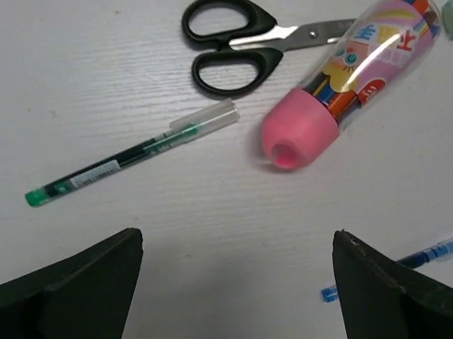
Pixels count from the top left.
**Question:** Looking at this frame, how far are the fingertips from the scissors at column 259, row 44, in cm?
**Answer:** 15.0 centimetres.

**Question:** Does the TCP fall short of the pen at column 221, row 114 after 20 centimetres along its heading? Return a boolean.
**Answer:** False

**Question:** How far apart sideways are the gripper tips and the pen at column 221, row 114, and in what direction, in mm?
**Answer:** Left: 13 millimetres.

